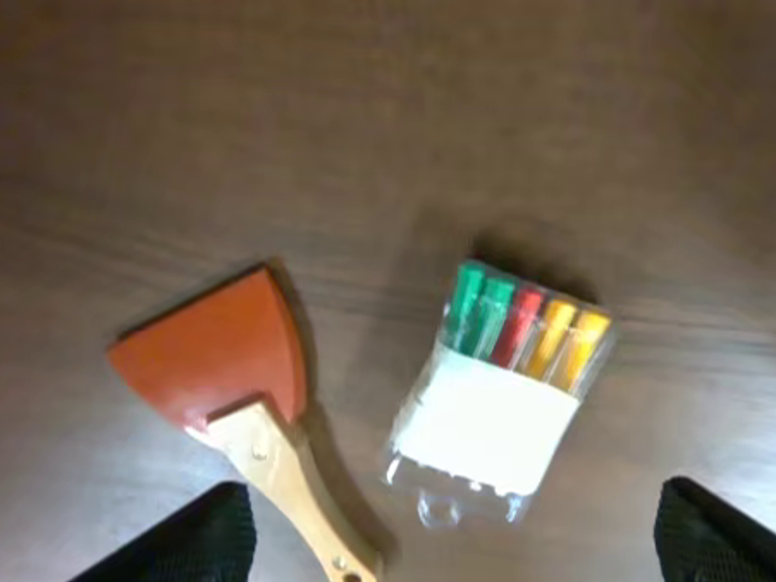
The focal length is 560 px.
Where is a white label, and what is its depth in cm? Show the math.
Position in the image: (482, 422)
Opposite edges: (413, 396), (553, 450)
Size in the image = sqrt((553 - 413)^2 + (450 - 396)^2) = 150 px
Real size ≈ 6.4 cm
Distance from the camera = focal length * real size / size in the image = 560 * 6.4 / 150 = 23.9 cm
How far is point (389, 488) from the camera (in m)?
0.288
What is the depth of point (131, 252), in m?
0.256
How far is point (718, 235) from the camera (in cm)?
22.6
